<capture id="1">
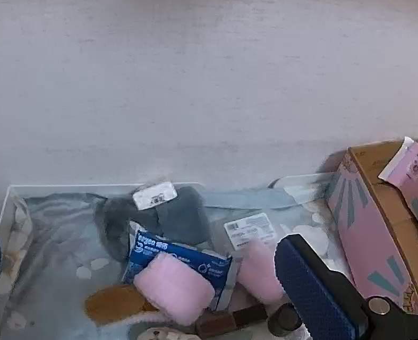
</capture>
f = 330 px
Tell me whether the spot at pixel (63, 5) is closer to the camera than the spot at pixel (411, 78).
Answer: Yes.
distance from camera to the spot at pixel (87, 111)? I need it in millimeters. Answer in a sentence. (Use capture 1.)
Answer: I'd estimate 340 mm.
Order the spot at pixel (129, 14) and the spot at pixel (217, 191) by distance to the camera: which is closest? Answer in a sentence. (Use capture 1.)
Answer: I'd say the spot at pixel (129, 14).
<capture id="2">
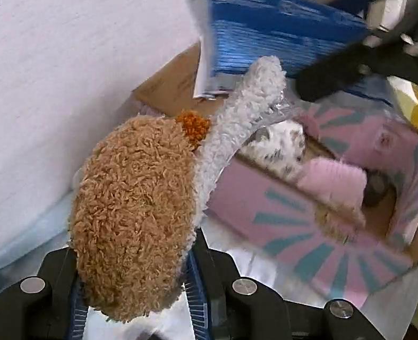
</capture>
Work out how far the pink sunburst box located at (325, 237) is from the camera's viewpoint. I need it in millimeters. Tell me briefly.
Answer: Depth: 281 mm.
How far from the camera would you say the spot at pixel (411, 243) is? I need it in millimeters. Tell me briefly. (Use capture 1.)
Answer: 459 mm, roughly.
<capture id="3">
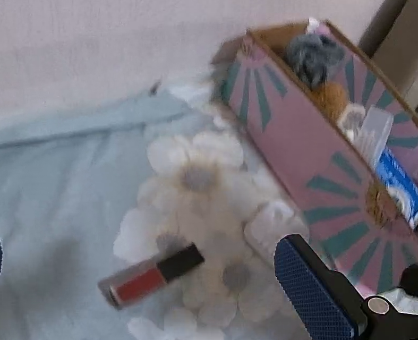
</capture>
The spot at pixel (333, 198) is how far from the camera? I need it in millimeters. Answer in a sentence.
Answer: The camera is 324 mm from the spot at pixel (333, 198).
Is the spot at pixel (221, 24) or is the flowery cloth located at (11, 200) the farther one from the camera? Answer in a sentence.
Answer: My answer is the spot at pixel (221, 24).
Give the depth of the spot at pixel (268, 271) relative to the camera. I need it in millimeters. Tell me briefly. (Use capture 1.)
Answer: Depth: 398 mm.
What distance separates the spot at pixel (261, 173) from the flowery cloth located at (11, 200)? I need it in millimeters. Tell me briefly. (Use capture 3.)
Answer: Straight line: 271 mm.
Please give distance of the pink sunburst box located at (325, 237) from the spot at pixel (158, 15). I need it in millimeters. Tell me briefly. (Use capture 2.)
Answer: Roughly 270 mm.
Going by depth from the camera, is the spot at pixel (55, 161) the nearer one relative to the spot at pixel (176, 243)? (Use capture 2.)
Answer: No.
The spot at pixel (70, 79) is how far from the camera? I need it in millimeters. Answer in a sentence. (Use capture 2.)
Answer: The depth is 256 mm.
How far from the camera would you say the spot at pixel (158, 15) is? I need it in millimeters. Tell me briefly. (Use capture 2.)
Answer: About 310 mm.
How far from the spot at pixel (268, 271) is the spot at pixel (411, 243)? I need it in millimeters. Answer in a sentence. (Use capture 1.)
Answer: They're about 270 mm apart.
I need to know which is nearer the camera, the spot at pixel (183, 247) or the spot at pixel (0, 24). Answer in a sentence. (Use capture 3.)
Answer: The closer one is the spot at pixel (0, 24).
